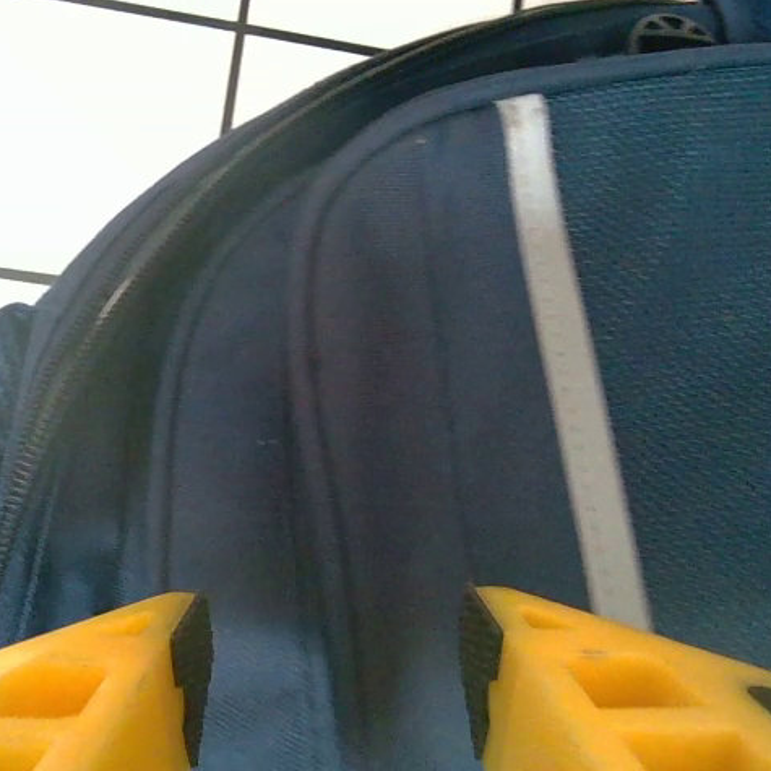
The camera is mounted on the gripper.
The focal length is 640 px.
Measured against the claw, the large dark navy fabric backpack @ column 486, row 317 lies right.
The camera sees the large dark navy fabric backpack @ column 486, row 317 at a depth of 5.6 inches.
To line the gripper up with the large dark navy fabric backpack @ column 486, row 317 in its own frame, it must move 0.9 inches up.
